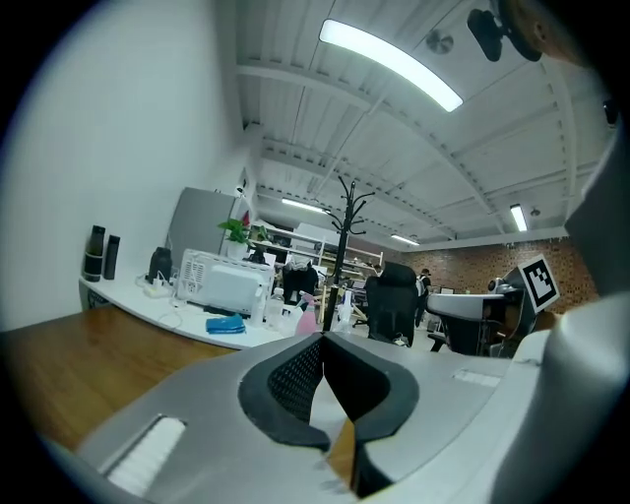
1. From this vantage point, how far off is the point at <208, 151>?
101.3 centimeters.
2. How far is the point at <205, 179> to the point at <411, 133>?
211.2 centimeters.
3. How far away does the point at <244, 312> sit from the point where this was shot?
57.7 centimeters.
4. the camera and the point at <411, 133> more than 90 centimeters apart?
Yep.
